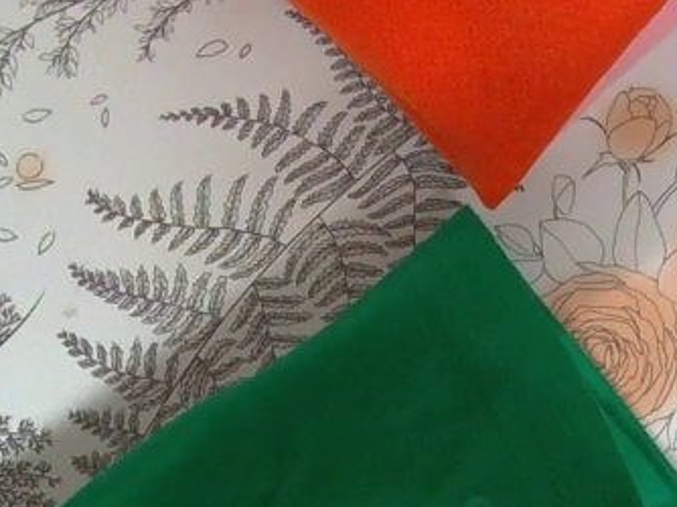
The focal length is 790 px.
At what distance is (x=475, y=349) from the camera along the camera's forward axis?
0.185m

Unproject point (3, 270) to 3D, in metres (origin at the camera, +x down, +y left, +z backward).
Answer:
(0.005, 0.088, -0.226)

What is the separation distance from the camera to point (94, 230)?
0.221 m

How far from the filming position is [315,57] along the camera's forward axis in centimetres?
21.5

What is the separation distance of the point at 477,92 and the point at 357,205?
0.170 ft

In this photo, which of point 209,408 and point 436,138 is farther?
point 209,408

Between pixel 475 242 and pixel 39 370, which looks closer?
pixel 475 242

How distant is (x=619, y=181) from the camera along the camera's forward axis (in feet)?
0.623

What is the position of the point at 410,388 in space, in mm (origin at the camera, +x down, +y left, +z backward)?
(33, -17, -189)

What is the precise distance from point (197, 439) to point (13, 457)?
0.053 meters

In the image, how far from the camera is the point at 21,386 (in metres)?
0.219

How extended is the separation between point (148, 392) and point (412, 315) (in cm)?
7.2

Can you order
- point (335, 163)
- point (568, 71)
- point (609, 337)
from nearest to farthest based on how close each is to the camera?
point (568, 71), point (609, 337), point (335, 163)

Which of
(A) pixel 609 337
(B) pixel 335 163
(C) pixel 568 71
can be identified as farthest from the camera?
(B) pixel 335 163

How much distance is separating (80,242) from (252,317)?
0.170 feet

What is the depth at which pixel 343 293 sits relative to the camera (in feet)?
0.662

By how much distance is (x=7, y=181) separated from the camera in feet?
0.755

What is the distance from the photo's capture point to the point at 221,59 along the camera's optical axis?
221 millimetres

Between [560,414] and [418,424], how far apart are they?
0.112 feet

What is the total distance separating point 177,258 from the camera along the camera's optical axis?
0.703ft

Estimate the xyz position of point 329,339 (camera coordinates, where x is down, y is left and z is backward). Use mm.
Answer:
(21, 2, -196)

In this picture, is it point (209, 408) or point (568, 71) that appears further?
point (209, 408)

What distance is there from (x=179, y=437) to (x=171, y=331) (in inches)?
1.09
